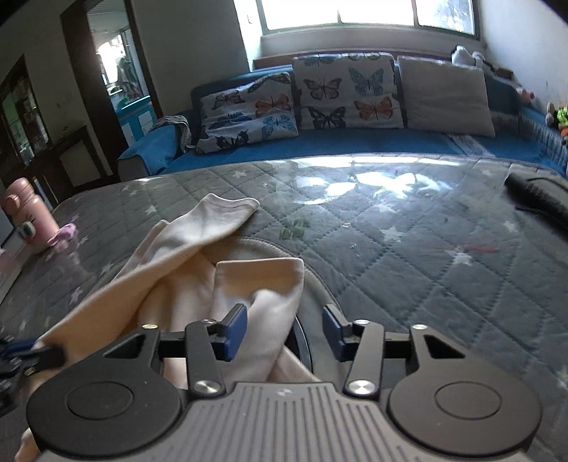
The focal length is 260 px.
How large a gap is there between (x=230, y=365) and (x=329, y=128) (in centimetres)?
150.4

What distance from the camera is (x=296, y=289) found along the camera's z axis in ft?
0.692

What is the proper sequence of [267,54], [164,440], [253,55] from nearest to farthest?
[164,440] < [253,55] < [267,54]

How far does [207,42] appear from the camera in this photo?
1389mm

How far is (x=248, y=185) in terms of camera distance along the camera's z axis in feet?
1.203

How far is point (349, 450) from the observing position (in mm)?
37

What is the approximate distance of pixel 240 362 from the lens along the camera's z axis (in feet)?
0.537

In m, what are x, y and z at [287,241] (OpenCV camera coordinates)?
(0.003, -0.004, 0.268)

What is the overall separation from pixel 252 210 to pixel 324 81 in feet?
4.578

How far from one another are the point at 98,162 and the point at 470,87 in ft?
10.794

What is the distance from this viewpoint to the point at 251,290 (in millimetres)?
217

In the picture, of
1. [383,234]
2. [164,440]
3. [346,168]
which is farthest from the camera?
[346,168]

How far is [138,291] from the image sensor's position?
19.3 cm

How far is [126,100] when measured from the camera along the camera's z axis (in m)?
2.892

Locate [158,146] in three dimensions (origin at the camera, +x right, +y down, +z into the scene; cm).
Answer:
(-71.6, -55.9, 129.7)

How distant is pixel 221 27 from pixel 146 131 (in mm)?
2104

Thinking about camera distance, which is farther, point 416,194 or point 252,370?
point 416,194

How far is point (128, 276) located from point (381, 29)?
99.76 inches

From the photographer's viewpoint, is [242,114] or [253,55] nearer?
[242,114]

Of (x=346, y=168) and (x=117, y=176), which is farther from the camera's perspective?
(x=117, y=176)

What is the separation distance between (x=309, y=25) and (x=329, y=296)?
2582 millimetres

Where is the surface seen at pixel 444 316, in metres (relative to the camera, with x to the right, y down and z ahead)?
(0.125, 0.055, 0.175)

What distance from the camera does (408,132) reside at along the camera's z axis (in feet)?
4.224
